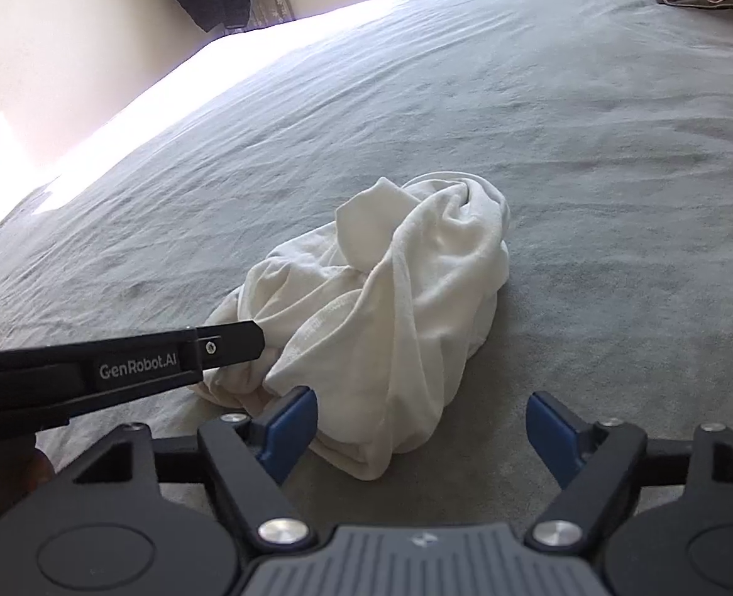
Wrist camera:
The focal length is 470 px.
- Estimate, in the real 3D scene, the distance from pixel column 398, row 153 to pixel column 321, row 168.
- 7.9 centimetres
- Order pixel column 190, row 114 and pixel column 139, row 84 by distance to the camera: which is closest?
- pixel column 190, row 114
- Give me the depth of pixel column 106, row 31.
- 171.1 centimetres
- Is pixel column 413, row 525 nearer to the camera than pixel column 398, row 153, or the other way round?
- pixel column 413, row 525
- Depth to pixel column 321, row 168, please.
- 44.2 centimetres
